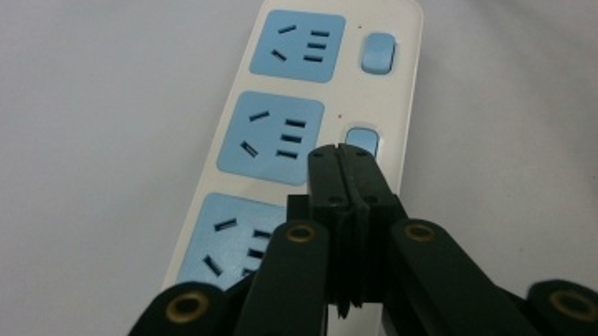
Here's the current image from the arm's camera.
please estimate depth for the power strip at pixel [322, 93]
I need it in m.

0.140 m, roughly.

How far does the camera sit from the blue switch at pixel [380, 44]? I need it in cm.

That's 14.4 cm.

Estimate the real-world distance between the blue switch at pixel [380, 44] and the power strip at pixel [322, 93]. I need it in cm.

About 3.2 cm apart.

